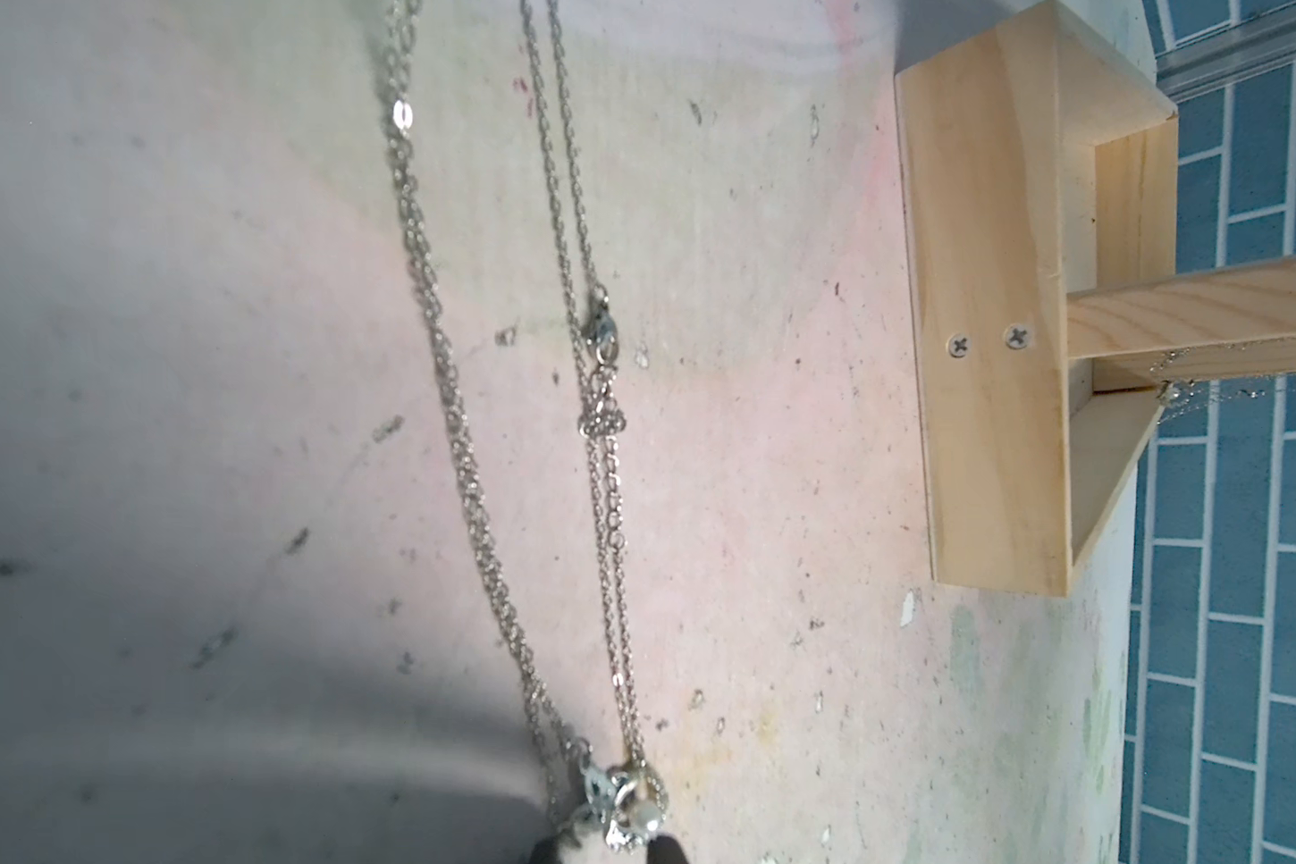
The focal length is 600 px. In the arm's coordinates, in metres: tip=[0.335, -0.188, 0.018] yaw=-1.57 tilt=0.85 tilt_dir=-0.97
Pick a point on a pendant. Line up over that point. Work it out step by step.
Pendant: pixel (619, 800)
Spot straight below the gripper: (570, 825)
Gap right in the image ≈ 0.011 m
Gap up in the image ≈ 0.001 m
Image right, in the arm's axes = (cos(yaw), sin(yaw)) = (cos(-1.57), sin(-1.57)) = (0.001, -1.000)
Image up, in the arm's axes = (-sin(yaw), cos(yaw)) = (1.000, 0.001)
Move = gap right × image right + gap up × image up = 0.011 × (0.001, -1.000) + 0.001 × (1.000, 0.001) = (0.001, -0.011) m
Goal = tip + move = (0.335, -0.188) + (0.001, -0.011) = (0.336, -0.199) m
Distance to move = √(0.001² + (-0.011)²) = 0.011 m
Lined up before moving (within 0.02 m)? 0.011 < 0.02, so yes
